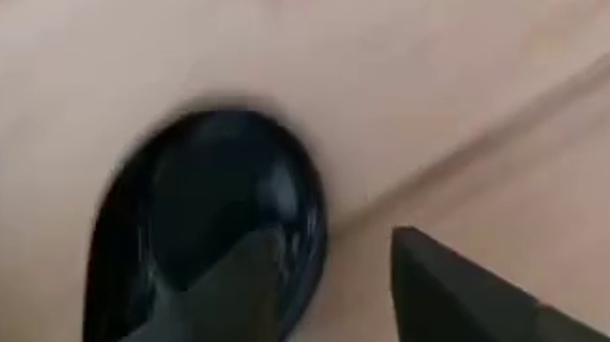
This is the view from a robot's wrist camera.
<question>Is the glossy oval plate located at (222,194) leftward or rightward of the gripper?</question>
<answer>left</answer>
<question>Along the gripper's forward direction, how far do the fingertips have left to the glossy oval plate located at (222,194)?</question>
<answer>approximately 0.03 meters</answer>
